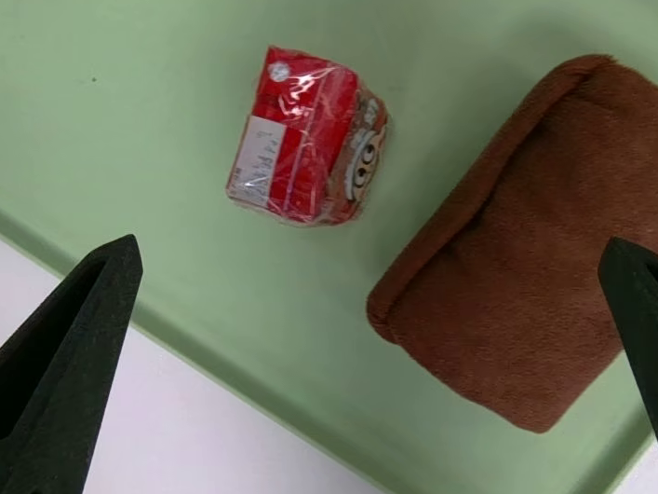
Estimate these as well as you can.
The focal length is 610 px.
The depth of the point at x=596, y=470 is 26 centimetres.
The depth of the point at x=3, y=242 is 30 centimetres.
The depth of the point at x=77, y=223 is 29 centimetres.
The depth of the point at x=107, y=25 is 28 centimetres.
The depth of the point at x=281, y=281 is 28 centimetres.
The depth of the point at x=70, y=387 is 8 centimetres.
